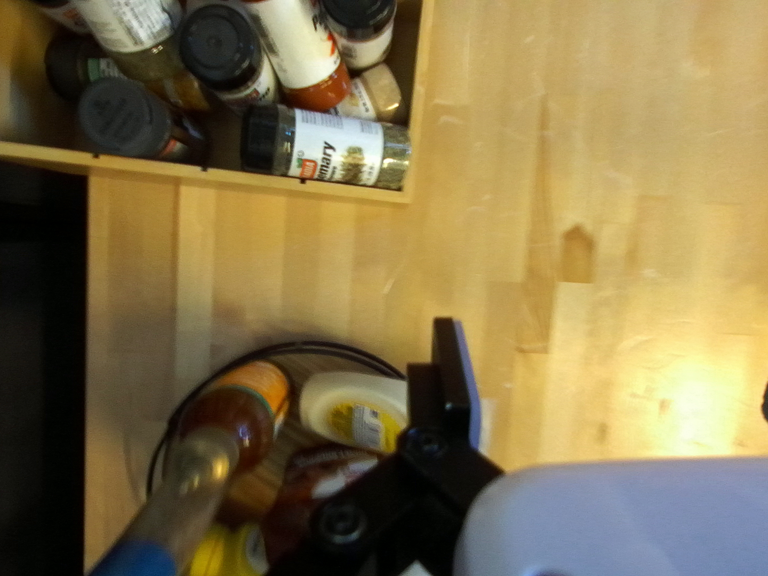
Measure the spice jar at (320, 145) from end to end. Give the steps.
Actual size ≈ 10.8 cm
Edge pixels: (241, 134), (408, 159)
Size in pixels = √((408 - 241)² + (159 - 134)²) = 169 px
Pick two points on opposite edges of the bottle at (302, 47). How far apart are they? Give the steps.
Actual size ≈ 4.0 cm
Edge pixels: (271, 61), (331, 35)
Size in pixels = √((331 - 271)² + (61 - 35)²) = 65 px
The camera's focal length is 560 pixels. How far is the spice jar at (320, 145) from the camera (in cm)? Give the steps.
Depth = focal length × actual size / size in pixels = 560 × 10.8 / 169 = 35.8 cm
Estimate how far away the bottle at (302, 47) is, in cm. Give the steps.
Depth = focal length × actual size / size in pixels = 560 × 4.0 / 65 = 34.5 cm
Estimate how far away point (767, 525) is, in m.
0.071
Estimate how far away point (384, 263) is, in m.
0.455
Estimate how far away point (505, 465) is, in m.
0.479
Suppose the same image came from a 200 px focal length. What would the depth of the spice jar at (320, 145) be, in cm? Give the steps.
Depth = focal length × actual size / size in pixels = 200 × 10.8 / 169 = 12.8 cm
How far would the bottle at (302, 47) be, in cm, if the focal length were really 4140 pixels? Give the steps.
Depth = focal length × actual size / size in pixels = 4140 × 4.0 / 65 = 254.8 cm
